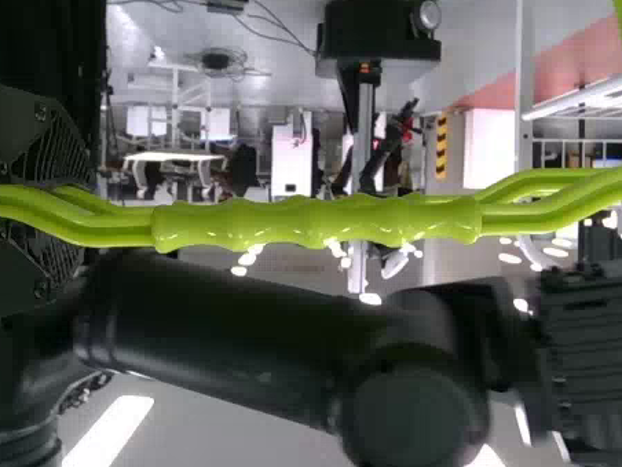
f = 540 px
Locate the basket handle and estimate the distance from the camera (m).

(318,223), 0.163 meters

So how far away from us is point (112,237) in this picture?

About 0.163 meters.

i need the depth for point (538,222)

About 0.174 meters.

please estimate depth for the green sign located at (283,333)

Not in view.

